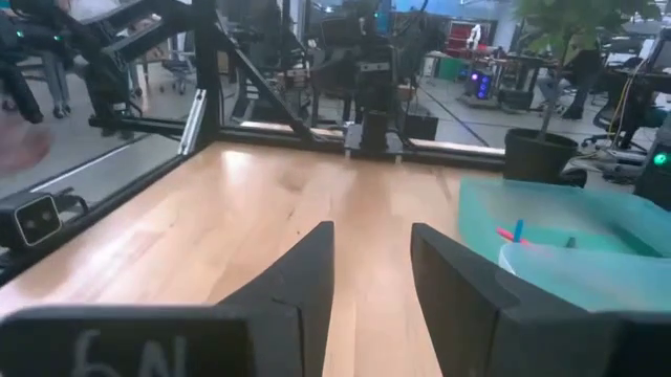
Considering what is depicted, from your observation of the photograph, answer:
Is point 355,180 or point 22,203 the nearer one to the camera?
point 22,203

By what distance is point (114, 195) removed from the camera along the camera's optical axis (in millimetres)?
478

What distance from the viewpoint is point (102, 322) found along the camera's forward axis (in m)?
0.036

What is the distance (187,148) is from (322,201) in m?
0.314

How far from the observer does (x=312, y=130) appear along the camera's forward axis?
0.774 meters

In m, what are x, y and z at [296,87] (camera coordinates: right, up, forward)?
(-0.065, 0.171, 0.578)

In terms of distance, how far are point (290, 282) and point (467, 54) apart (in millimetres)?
5579

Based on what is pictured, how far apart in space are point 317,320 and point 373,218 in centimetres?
41.5

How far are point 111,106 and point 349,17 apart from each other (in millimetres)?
571

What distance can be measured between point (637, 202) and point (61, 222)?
0.725m

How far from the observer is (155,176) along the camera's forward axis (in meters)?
0.552

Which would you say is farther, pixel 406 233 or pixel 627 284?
pixel 406 233

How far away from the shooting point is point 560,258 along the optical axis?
0.309 meters

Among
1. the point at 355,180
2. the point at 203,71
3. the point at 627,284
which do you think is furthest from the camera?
the point at 203,71

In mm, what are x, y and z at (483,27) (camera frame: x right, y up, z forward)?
(2114, 2280, 4802)

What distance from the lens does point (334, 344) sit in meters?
0.288

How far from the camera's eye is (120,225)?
16.54 inches

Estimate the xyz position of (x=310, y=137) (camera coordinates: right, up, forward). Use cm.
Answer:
(-5.1, 10.9, 73.6)

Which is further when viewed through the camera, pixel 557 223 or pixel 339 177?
pixel 339 177

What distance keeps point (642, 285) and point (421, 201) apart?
29.0cm

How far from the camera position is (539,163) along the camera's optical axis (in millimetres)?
591

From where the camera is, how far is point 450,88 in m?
5.002

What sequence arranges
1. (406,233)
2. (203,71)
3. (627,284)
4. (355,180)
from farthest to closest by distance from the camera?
(203,71)
(355,180)
(406,233)
(627,284)
